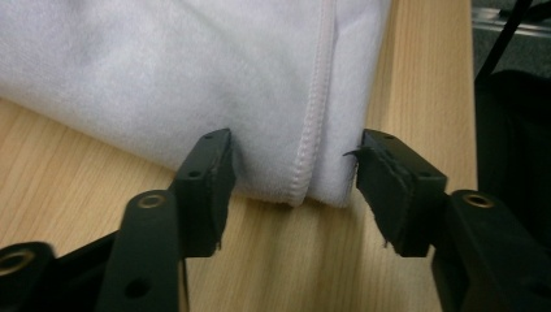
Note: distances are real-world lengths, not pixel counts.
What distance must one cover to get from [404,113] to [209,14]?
99mm

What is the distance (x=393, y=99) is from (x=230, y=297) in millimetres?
115

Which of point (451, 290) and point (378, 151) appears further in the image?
point (378, 151)

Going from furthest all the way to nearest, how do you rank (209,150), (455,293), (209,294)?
1. (209,294)
2. (209,150)
3. (455,293)

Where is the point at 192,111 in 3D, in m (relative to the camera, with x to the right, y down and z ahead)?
(-0.030, -0.016, 0.102)

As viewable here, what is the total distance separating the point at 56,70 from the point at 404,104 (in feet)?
0.493

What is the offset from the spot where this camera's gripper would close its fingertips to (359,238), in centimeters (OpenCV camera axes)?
(2.3, 3.1, 0.1)

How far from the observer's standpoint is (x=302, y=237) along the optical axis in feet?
0.374

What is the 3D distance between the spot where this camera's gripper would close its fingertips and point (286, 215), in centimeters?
2.4

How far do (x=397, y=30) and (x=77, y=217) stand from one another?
18.5 cm

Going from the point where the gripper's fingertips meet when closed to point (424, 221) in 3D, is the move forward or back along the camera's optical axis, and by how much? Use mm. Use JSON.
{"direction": "back", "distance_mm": 39}

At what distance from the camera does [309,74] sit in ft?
0.338

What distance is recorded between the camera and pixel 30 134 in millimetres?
141

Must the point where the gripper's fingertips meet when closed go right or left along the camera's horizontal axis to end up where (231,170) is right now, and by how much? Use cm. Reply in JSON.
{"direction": "left", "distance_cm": 2.4}

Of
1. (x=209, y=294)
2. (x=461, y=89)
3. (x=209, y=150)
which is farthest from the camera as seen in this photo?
(x=461, y=89)

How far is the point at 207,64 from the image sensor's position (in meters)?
0.102

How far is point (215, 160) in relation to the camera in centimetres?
8.0

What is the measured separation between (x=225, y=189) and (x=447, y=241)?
62 mm

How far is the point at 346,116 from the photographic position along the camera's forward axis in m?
0.101

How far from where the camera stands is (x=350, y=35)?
11.1 centimetres

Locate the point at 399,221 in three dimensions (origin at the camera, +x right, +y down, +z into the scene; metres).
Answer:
(0.033, 0.018, 0.075)

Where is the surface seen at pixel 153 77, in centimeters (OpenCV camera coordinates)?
(-4.5, -2.9, 10.4)

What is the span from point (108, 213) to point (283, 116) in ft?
0.290

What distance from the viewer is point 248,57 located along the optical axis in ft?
0.338

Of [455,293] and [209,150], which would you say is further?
[209,150]

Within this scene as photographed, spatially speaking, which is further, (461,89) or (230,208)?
(461,89)

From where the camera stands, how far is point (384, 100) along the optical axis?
13.8 cm
